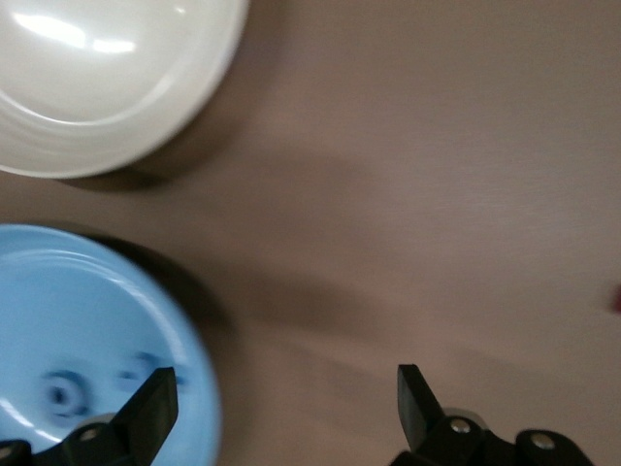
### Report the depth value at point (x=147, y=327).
8.5 inches

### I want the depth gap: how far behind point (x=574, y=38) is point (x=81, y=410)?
1.5 inches

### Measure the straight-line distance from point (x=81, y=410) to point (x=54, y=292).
2.9 inches

